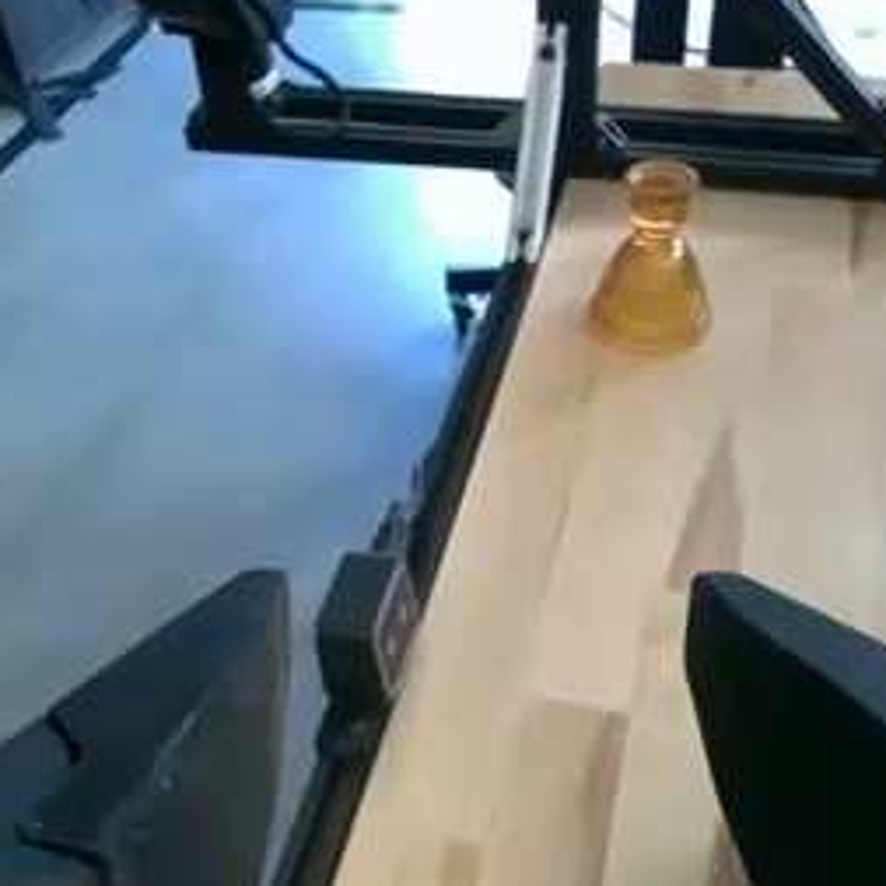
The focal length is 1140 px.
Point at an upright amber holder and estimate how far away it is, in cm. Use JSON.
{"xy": [649, 260], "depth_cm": 62.6}
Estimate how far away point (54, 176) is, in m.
2.77
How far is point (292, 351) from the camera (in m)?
2.13
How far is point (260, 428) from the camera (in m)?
1.97
